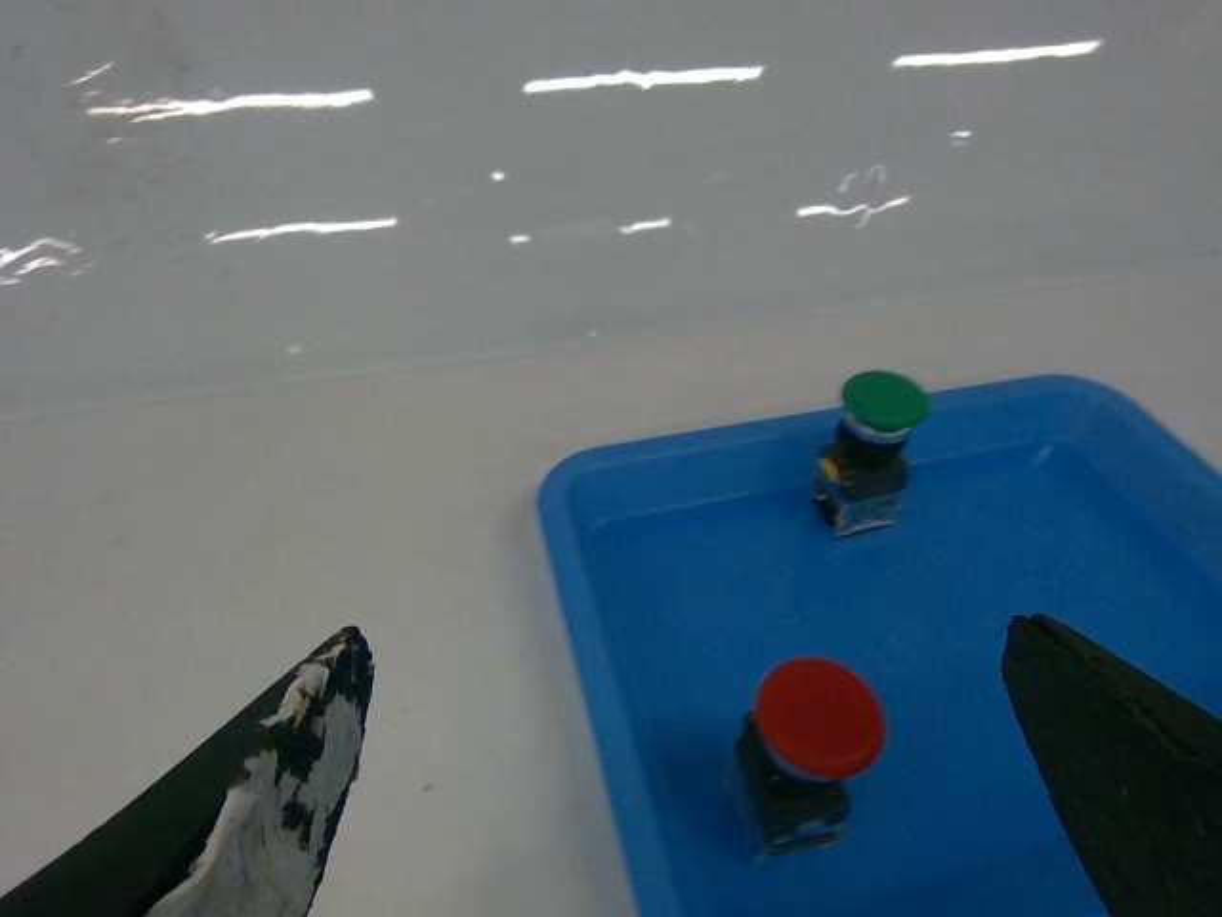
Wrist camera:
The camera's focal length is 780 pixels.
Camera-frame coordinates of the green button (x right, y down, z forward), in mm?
(111, -33, 337)
